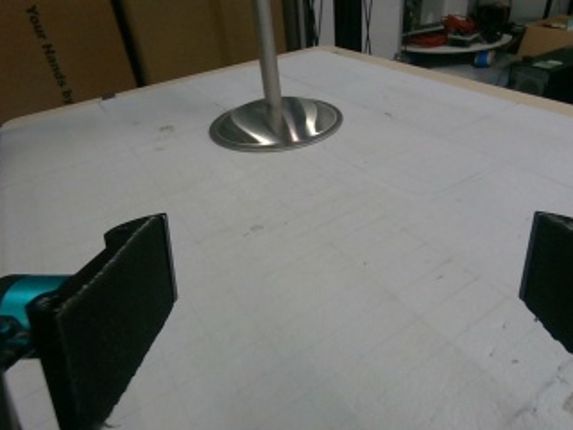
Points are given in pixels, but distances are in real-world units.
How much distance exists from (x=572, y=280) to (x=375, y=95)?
438mm

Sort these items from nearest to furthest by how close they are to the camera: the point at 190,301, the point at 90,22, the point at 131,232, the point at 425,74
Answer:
the point at 131,232 < the point at 190,301 < the point at 425,74 < the point at 90,22

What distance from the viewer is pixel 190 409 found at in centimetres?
17.2

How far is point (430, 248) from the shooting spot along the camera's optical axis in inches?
9.46

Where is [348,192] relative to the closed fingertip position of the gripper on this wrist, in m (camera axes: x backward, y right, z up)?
(-0.192, 0.034, 0.024)

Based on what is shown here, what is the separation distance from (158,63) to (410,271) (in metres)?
1.52

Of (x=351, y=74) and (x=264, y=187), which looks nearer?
(x=264, y=187)

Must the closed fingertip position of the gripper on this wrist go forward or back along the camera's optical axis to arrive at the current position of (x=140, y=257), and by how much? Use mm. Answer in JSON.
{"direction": "back", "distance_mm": 32}

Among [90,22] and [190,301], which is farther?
[90,22]

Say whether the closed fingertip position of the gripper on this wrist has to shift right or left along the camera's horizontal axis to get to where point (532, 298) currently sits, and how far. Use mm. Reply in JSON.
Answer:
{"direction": "right", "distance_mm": 45}

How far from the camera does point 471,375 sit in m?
0.17

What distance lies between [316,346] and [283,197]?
14.1 cm

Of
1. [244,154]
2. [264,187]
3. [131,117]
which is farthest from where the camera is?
[131,117]

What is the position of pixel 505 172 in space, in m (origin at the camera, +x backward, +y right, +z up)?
(-0.302, 0.176, 0.034)

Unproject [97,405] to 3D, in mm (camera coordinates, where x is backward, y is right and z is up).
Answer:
(-64, -31, -31)

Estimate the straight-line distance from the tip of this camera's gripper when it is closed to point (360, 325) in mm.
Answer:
103

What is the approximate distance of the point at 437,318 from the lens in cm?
19.6

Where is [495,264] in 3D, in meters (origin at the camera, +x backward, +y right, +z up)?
(-0.222, 0.123, -0.029)

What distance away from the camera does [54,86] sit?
1.35 metres

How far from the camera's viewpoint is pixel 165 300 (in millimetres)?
90

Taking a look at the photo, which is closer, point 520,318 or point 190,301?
point 520,318

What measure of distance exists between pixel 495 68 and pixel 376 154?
2.72 meters

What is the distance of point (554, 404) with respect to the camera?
0.15 meters

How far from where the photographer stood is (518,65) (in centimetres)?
151.7

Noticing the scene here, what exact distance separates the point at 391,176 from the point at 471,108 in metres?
0.18

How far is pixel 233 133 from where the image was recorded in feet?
1.34

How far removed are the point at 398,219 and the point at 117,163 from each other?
278 mm
